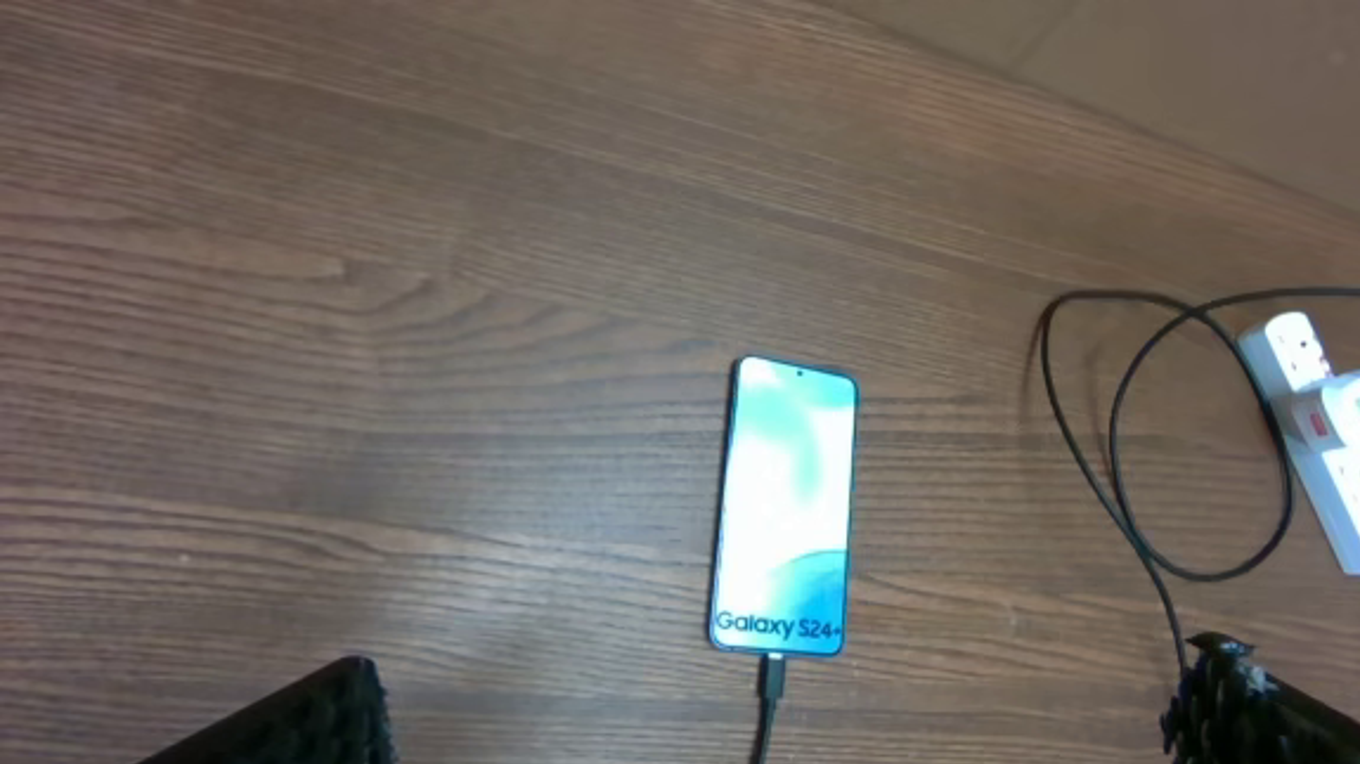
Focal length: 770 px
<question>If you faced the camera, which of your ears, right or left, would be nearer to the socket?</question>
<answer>Left.</answer>
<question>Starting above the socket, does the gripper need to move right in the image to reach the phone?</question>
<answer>No.</answer>
